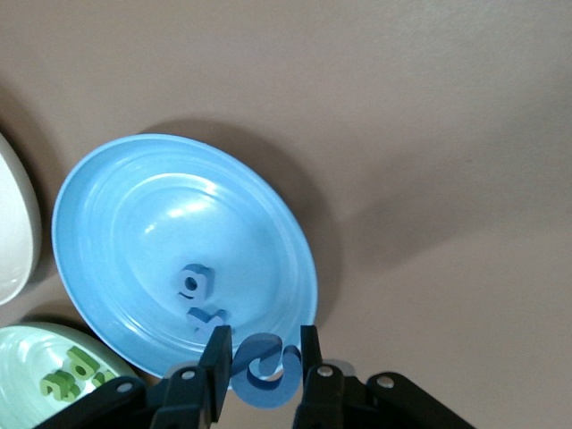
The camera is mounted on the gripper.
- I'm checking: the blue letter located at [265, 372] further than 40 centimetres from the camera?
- No
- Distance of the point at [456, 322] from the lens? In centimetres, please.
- Around 23.6 centimetres
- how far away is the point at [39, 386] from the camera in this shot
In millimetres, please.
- Around 344 millimetres
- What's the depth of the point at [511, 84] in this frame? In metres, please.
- Around 0.180 metres
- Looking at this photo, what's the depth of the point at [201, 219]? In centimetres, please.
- Around 24.2 centimetres
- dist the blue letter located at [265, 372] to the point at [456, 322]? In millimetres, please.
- Around 150 millimetres
